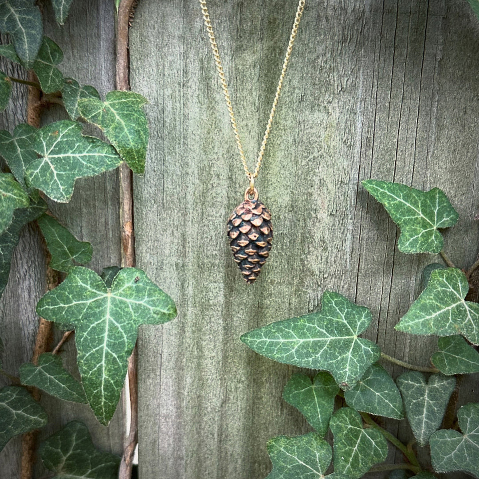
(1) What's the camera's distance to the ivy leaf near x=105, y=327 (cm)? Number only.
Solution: 19.8
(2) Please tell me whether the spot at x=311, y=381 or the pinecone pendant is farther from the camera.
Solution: spot at x=311, y=381
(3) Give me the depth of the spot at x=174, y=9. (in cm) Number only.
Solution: 21.0
